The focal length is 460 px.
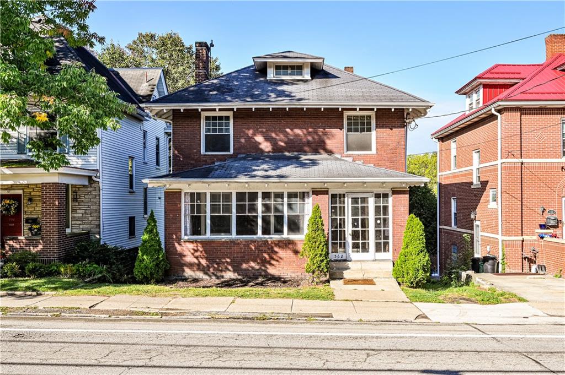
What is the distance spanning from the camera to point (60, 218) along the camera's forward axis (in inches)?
664

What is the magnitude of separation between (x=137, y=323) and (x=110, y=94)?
22.1ft

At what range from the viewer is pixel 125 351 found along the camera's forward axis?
755 cm

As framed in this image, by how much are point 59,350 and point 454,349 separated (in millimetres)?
6660

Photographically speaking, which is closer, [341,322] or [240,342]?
[240,342]

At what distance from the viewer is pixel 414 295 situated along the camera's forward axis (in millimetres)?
12430

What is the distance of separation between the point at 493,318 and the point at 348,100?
9.38 meters

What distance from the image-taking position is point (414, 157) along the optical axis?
166 ft

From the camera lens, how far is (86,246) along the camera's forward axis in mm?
17797

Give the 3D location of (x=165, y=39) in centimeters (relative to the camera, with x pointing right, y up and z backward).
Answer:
(-1187, 1503, -4631)

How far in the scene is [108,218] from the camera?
2038 centimetres

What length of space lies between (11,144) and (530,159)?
856 inches

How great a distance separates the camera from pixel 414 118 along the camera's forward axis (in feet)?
58.9

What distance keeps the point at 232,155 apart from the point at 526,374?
42.1 feet

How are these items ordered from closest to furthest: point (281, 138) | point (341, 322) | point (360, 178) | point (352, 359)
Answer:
point (352, 359)
point (341, 322)
point (360, 178)
point (281, 138)

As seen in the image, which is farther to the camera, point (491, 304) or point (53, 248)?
point (53, 248)

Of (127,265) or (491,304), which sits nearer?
(491,304)

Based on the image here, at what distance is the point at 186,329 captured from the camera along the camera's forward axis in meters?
9.14

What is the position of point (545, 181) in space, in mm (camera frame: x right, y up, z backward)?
(10873, 250, -18875)

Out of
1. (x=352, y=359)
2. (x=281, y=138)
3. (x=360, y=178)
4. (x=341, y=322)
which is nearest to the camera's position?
(x=352, y=359)

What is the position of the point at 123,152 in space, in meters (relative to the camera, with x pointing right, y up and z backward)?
(-7.77, 1.72, -22.33)

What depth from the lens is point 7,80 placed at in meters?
11.1

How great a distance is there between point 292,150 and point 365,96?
11.2 ft
